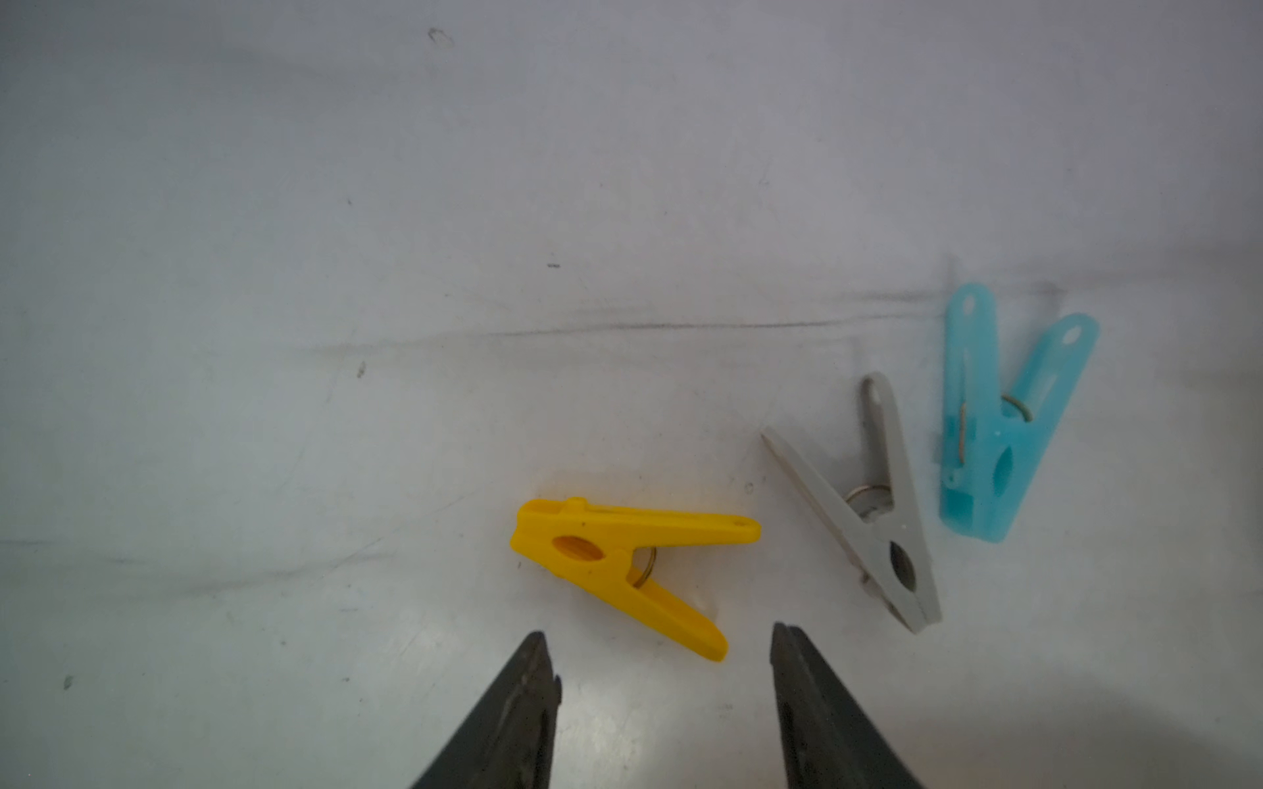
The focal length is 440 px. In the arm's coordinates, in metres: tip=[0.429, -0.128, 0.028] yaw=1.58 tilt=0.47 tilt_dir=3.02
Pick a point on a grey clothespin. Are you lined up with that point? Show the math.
Grey clothespin: at (883, 540)
Where the gripper would land: (648, 633)
Gap right in the picture ~ 0.057 m
Gap up in the picture ~ 0.017 m
Picture right, in the arm's axes = (cos(yaw), sin(yaw)) = (cos(1.58), sin(1.58)) = (-0.009, 1.000)
Picture up, in the arm's axes = (-sin(yaw), cos(yaw)) = (-1.000, -0.009)
Move = gap right * picture right + gap up * picture up = 0.057 * (-0.009, 1.000) + 0.017 * (-1.000, -0.009) = (-0.018, 0.057) m
Target = tip + move = (0.429, -0.128) + (-0.018, 0.057) = (0.411, -0.071) m
Distance to move = sqrt((-0.018)**2 + 0.057**2) = 0.060 m
Lined up (within 0.02 m)? 0.060 >= 0.02, so no
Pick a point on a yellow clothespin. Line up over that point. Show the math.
Yellow clothespin: at (581, 538)
Where the gripper would land: (648, 633)
Gap right in the picture ~ -0.015 m
Gap up in the picture ~ 0.020 m
Picture right, in the arm's axes = (cos(yaw), sin(yaw)) = (cos(1.58), sin(1.58)) = (-0.009, 1.000)
Picture up, in the arm's axes = (-sin(yaw), cos(yaw)) = (-1.000, -0.009)
Move = gap right * picture right + gap up * picture up = -0.015 * (-0.009, 1.000) + 0.020 * (-1.000, -0.009) = (-0.020, -0.015) m
Target = tip + move = (0.429, -0.128) + (-0.020, -0.015) = (0.409, -0.143) m
Distance to move = sqrt((-0.020)**2 + (-0.015)**2) = 0.025 m
Lined up to begin with (within 0.02 m)? 0.025 >= 0.02, so no
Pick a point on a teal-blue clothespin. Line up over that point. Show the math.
Teal-blue clothespin: at (997, 429)
Where the gripper would land: (648, 633)
Gap right in the picture ~ 0.084 m
Gap up in the picture ~ 0.042 m
Picture right, in the arm's axes = (cos(yaw), sin(yaw)) = (cos(1.58), sin(1.58)) = (-0.009, 1.000)
Picture up, in the arm's axes = (-sin(yaw), cos(yaw)) = (-1.000, -0.009)
Move = gap right * picture right + gap up * picture up = 0.084 * (-0.009, 1.000) + 0.042 * (-1.000, -0.009) = (-0.043, 0.084) m
Target = tip + move = (0.429, -0.128) + (-0.043, 0.084) = (0.386, -0.044) m
Distance to move = sqrt((-0.043)**2 + 0.084**2) = 0.094 m
Lined up to begin with (within 0.02 m)? 0.094 >= 0.02, so no
